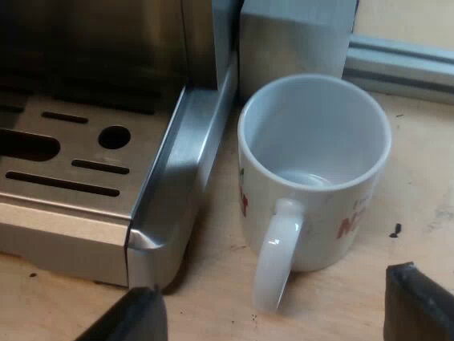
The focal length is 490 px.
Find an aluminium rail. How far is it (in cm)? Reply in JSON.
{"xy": [433, 68], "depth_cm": 38.8}
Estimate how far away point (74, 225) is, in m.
0.268
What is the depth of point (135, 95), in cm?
32.0
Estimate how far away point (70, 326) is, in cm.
29.5
